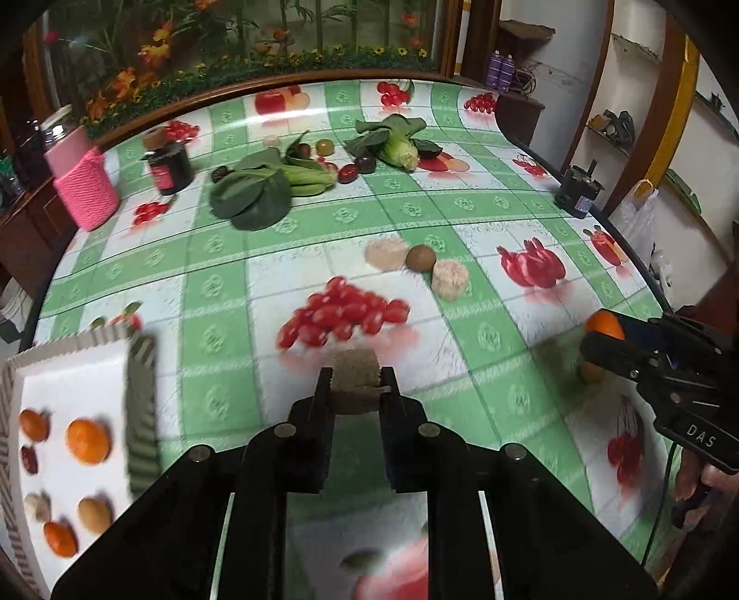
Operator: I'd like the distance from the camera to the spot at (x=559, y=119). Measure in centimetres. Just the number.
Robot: 101.7
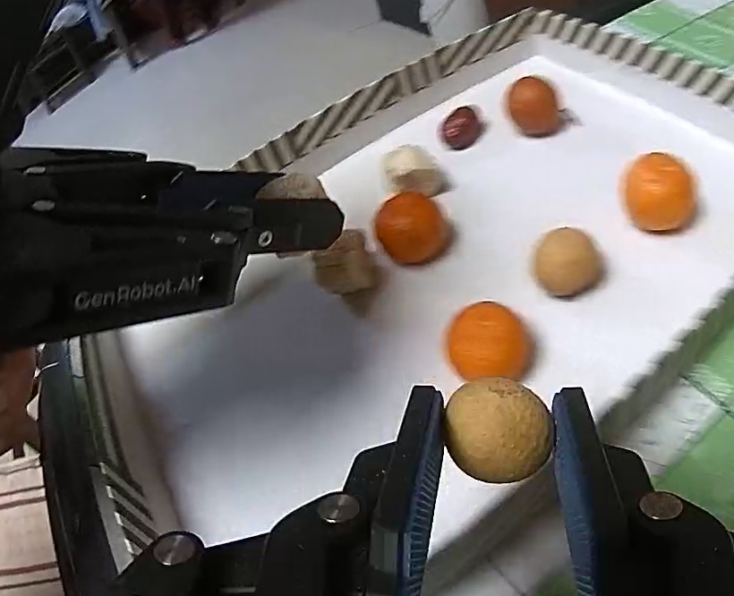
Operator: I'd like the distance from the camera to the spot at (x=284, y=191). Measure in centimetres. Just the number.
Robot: 20.9
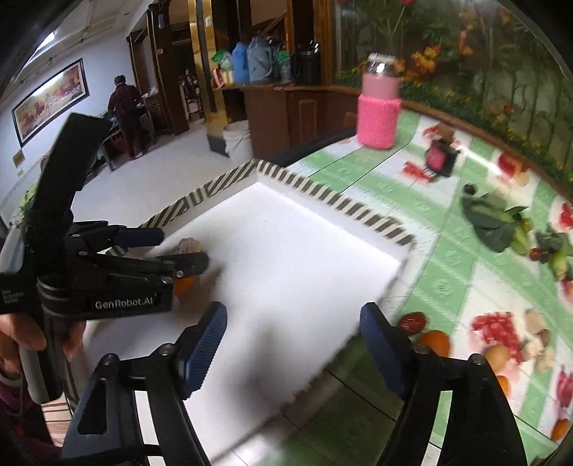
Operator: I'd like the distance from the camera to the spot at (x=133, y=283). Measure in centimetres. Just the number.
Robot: 9.0
